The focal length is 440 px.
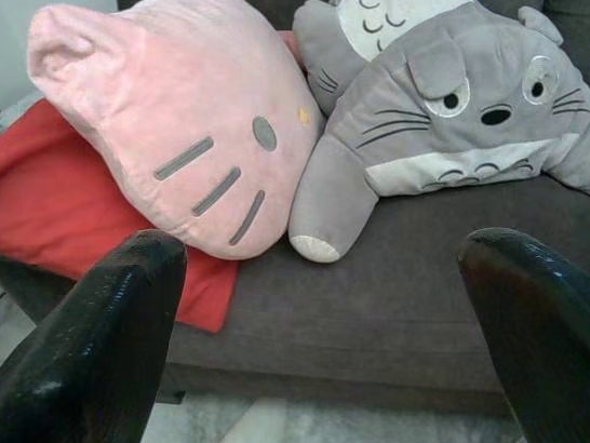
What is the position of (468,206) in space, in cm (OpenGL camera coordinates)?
(23.8, 2.0, -60.4)

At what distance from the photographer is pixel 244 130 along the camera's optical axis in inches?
19.92

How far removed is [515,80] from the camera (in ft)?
1.788

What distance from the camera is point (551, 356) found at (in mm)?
69

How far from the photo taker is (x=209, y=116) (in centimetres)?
48.1

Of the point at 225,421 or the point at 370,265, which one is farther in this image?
the point at 225,421

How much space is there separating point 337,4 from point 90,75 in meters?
0.401

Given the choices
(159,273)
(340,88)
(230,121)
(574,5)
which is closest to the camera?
(159,273)

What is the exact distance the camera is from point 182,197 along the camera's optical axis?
466 millimetres

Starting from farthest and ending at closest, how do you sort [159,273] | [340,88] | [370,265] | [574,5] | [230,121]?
[574,5] → [340,88] → [370,265] → [230,121] → [159,273]

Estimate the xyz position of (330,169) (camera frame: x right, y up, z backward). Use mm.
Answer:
(45, 68, -568)

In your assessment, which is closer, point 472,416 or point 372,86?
point 372,86

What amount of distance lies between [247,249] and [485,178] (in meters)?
0.342

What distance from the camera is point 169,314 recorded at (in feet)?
0.305

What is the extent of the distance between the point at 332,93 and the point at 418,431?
63.4 cm

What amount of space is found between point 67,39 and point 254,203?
0.252 m

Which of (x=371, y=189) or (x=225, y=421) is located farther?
(x=225, y=421)

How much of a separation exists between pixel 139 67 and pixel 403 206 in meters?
0.377

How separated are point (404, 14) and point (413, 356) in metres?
0.493

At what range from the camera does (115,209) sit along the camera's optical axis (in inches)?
20.50

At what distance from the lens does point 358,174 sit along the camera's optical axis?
57.1 centimetres

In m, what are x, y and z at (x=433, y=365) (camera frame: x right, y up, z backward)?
(0.188, -0.196, -0.596)

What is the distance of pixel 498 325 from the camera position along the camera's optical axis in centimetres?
8.6
